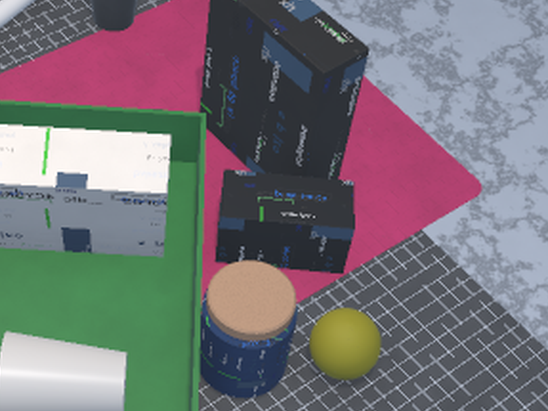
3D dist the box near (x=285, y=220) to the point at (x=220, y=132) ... 19 centimetres
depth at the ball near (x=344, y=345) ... 106 centimetres
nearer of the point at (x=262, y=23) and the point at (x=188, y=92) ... The point at (x=262, y=23)
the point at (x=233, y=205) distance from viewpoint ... 113 centimetres
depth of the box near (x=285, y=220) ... 112 centimetres
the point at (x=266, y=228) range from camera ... 113 centimetres
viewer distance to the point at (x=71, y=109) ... 119 centimetres
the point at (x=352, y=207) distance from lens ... 114 centimetres
